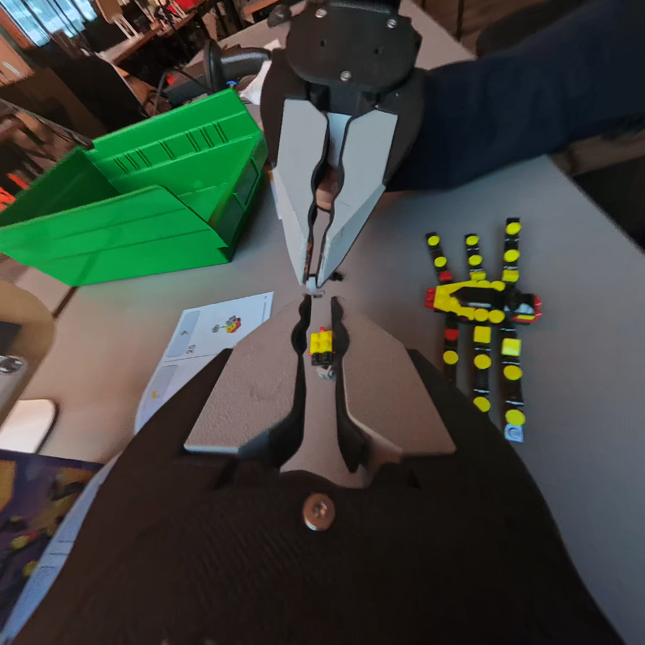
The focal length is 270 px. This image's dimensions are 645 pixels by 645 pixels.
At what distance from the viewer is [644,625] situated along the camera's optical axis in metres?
0.104

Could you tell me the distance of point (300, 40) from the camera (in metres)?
0.149

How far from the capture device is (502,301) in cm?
16.9

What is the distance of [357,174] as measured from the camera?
144mm

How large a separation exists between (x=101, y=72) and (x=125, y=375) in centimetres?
87.5

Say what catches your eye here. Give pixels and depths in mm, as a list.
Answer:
- table (575, 349): 161 mm
- black-yellow legged model (481, 303): 170 mm

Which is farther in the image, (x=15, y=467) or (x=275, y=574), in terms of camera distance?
(x=15, y=467)

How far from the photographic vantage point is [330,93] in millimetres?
154

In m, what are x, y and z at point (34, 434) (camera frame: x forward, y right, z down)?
(0.244, -0.259, 0.101)

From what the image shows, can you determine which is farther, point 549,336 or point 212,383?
point 549,336

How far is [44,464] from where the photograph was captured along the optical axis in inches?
6.31

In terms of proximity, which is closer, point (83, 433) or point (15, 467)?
point (15, 467)

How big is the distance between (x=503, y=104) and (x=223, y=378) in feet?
0.969

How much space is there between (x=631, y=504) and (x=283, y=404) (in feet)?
0.549

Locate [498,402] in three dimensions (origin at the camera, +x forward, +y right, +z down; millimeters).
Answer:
(158, 103, 47)

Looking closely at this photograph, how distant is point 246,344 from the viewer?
9.7cm

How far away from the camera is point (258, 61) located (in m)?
0.535

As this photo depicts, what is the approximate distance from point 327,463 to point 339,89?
0.216 metres
